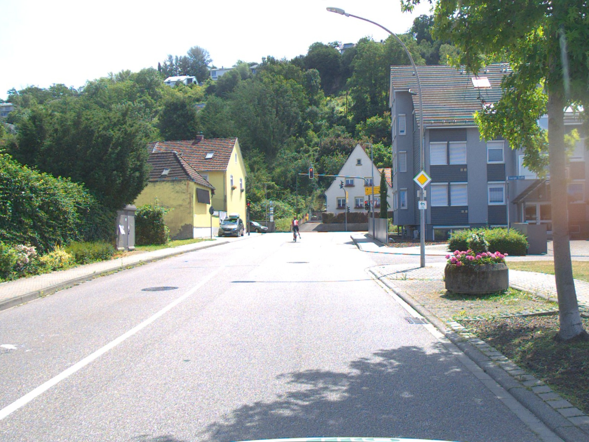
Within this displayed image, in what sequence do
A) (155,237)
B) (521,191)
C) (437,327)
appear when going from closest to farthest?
(437,327)
(155,237)
(521,191)

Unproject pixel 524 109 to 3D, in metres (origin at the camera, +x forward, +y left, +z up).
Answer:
(8.14, -3.21, 1.48)

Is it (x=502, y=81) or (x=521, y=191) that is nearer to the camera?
(x=502, y=81)

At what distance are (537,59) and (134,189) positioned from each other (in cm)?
2233

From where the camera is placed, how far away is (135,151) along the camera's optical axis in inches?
1050

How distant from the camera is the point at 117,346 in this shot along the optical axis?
24.6 ft

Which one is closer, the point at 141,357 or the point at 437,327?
the point at 141,357

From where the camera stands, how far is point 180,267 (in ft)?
69.9

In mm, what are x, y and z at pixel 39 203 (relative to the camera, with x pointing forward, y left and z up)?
(18790, 7890, 519)

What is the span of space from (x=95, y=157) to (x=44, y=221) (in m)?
5.48

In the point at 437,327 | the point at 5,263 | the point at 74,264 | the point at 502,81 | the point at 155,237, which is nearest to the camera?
the point at 502,81

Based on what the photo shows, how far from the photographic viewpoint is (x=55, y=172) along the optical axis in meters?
24.0

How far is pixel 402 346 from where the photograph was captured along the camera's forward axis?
7210 mm

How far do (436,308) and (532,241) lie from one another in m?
17.8

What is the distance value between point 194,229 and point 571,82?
144ft

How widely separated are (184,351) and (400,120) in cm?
3901

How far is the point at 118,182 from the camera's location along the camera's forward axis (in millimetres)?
24963

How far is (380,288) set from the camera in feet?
43.6

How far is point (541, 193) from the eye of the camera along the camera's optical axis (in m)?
38.1

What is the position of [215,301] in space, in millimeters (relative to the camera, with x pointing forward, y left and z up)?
(11428, 1496, -1467)

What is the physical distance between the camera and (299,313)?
973 centimetres

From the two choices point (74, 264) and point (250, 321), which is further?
point (74, 264)

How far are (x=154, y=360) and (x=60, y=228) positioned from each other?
1589 cm
